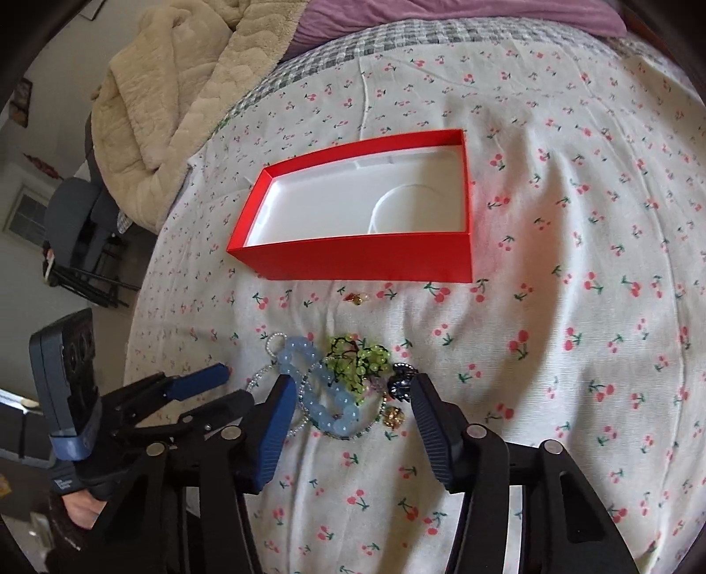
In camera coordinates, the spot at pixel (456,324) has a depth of 6 inches.
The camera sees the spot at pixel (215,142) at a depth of 16 inches.
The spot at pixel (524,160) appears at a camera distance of 6 inches.
